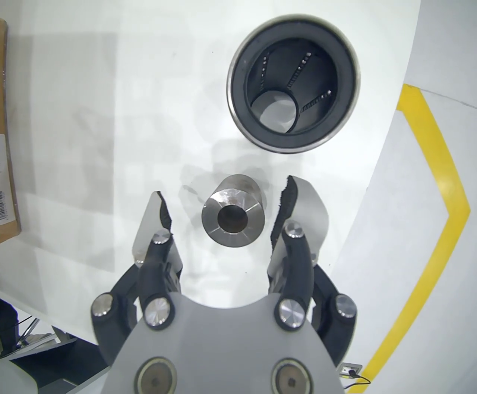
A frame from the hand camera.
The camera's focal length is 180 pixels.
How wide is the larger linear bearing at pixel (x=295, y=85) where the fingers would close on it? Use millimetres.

49 mm

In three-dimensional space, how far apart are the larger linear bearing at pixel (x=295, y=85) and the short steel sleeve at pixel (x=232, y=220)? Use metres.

0.088 m

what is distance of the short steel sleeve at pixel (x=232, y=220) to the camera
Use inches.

4.2 in

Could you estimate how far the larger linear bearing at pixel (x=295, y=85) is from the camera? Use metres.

0.101 m

